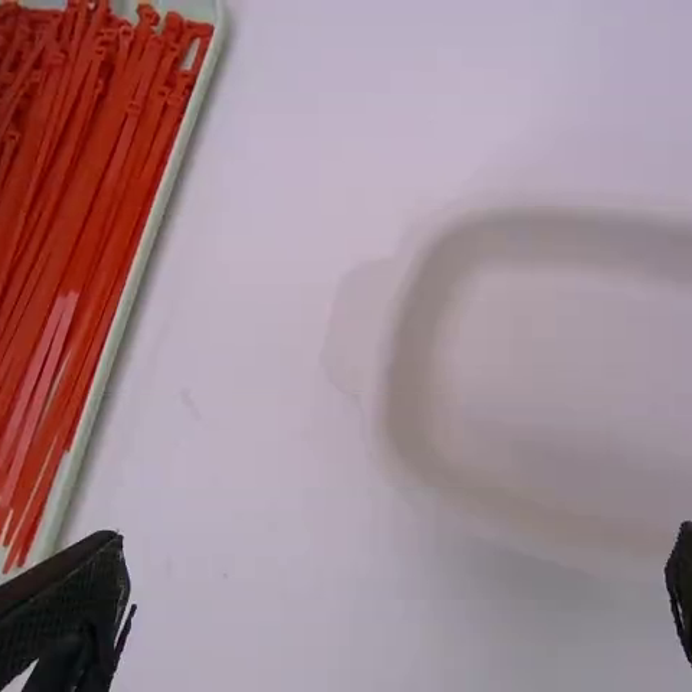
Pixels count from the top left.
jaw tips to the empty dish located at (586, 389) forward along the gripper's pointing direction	15.4 centimeters
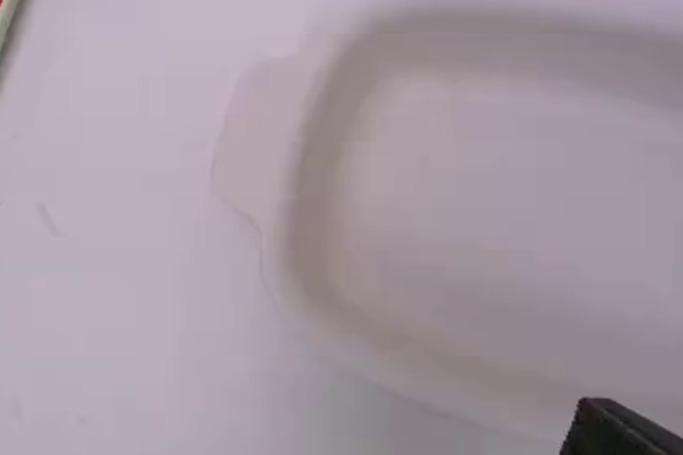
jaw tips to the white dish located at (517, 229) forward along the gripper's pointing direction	14.7 centimeters
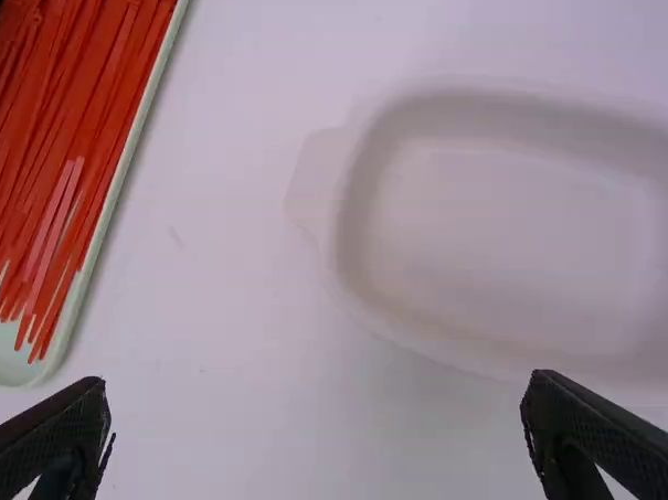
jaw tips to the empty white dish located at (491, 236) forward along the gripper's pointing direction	15.2 centimeters
